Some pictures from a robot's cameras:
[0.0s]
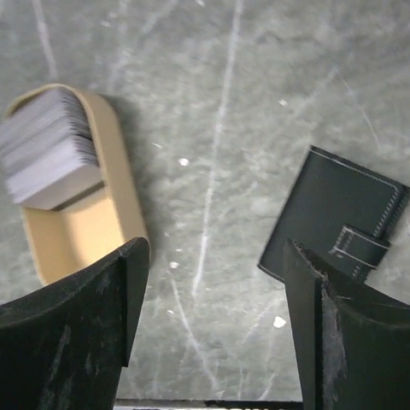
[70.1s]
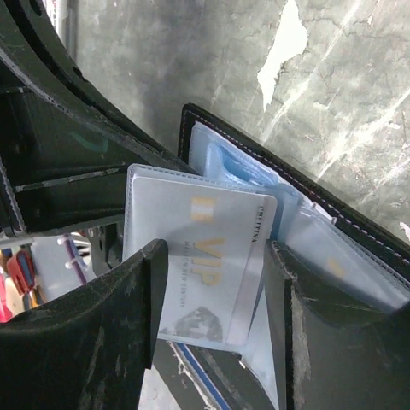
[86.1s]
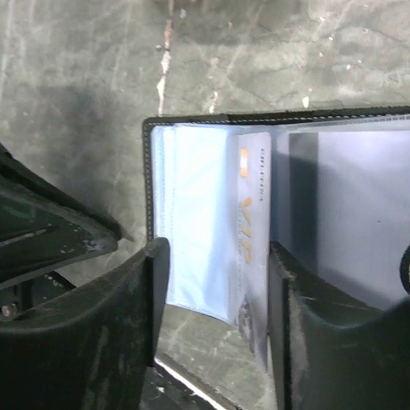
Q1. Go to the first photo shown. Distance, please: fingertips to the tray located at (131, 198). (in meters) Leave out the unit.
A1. 0.193

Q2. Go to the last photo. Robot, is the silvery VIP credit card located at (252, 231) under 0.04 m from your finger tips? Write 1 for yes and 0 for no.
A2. 1

